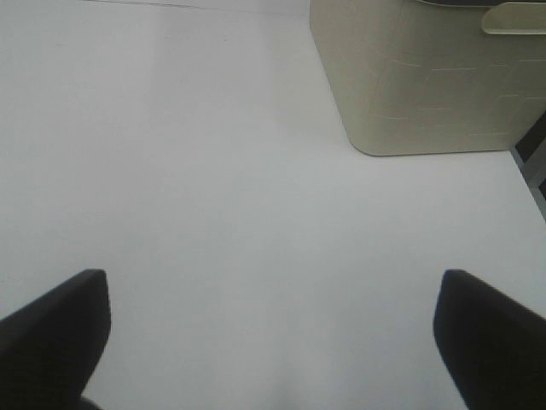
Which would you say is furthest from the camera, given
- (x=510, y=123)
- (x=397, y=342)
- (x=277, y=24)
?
(x=277, y=24)

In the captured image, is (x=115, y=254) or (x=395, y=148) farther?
(x=395, y=148)

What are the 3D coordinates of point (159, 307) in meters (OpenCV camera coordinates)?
(-0.096, 0.099, 0.362)

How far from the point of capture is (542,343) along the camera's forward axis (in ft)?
0.267

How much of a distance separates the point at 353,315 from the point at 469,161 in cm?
24.6

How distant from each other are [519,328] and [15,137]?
515 millimetres

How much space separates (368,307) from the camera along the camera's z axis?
1.226 ft

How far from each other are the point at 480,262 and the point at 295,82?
0.313 m

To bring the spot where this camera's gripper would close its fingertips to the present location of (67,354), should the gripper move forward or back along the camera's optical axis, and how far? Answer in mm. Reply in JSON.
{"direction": "back", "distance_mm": 23}

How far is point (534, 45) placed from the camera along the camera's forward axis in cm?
38.4

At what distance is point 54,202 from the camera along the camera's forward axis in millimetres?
422

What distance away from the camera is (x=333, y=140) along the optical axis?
19.79 inches

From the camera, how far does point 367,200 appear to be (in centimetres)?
44.9

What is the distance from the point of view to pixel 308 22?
66.1cm

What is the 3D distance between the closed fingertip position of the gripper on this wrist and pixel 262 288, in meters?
0.264

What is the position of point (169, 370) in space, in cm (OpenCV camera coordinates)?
(-8.0, 13.9, 33.2)

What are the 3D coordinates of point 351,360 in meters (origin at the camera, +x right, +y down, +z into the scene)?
(0.062, 0.136, 0.344)

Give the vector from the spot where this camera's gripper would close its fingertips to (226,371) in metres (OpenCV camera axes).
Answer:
(-0.036, 0.109, 0.213)

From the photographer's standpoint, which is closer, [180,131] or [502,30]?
[502,30]

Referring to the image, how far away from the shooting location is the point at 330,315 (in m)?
0.367

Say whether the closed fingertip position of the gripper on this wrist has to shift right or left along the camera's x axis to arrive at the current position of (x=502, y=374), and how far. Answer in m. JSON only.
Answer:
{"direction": "right", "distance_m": 0.049}

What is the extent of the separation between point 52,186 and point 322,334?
0.300 metres

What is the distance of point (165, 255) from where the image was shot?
1.290 feet

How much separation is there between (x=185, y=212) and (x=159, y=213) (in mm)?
25

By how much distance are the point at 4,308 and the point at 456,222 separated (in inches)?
16.54

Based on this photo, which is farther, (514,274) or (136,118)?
(136,118)

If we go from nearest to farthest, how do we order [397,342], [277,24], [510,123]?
1. [397,342]
2. [510,123]
3. [277,24]
